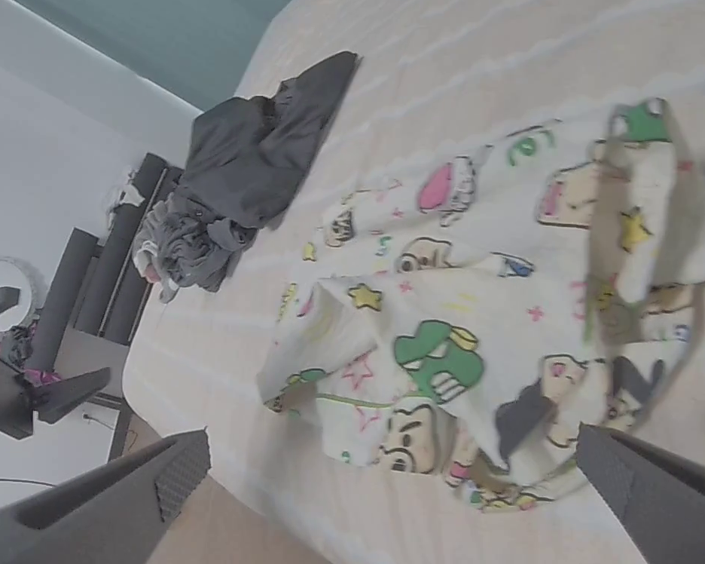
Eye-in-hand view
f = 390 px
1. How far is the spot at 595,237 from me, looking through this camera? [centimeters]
12.9
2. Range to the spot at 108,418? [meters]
2.384
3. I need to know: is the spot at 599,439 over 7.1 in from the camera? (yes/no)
No.
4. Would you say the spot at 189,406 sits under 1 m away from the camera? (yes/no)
Yes.
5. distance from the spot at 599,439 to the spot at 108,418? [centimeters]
301.5
